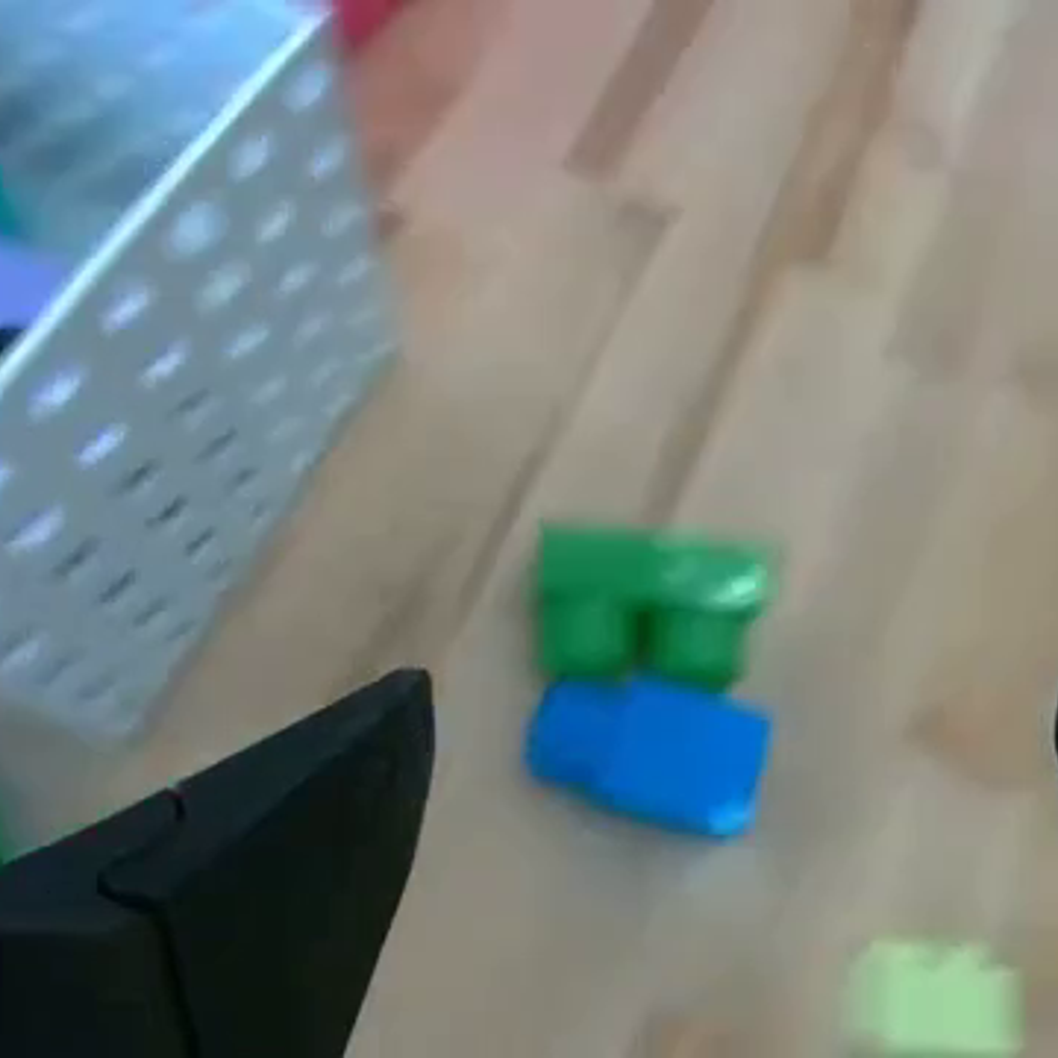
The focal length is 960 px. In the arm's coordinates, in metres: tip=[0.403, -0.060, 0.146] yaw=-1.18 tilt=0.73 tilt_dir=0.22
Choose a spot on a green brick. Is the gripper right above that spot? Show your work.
Green brick: at (648, 601)
Spot straight below the gripper: (632, 809)
Gap right in the picture ~ 0.004 m
Gap up in the picture ~ 0.054 m
Picture right, in the arm's axes = (cos(yaw), sin(yaw)) = (cos(-1.18), sin(-1.18)) = (0.381, -0.925)
Picture up, in the arm's axes = (-sin(yaw), cos(yaw)) = (0.925, 0.381)
Move = gap right * picture right + gap up * picture up = 0.004 * (0.381, -0.925) + 0.054 * (0.925, 0.381) = (0.051, 0.017) m
Goal = tip + move = (0.403, -0.060) + (0.051, 0.017) = (0.454, -0.043) m
Length of the move = sqrt(0.051**2 + 0.017**2) = 0.054 m
Lined up (within 0.02 m)? 0.054 >= 0.02, so no
